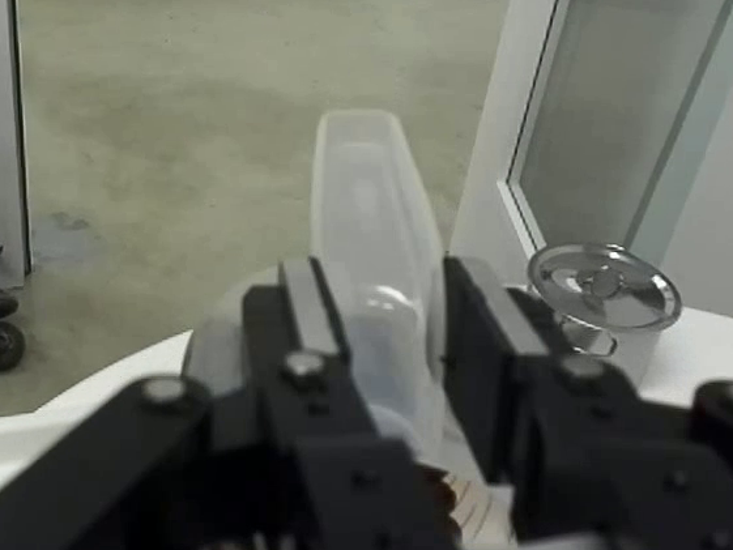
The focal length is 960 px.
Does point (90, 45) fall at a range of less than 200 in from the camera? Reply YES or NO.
YES

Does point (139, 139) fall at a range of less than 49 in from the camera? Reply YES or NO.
NO

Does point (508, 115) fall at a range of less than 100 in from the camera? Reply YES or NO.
YES

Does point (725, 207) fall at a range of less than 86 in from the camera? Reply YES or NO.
YES

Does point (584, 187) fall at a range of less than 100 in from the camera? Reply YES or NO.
YES

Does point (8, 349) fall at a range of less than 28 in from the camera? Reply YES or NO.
NO

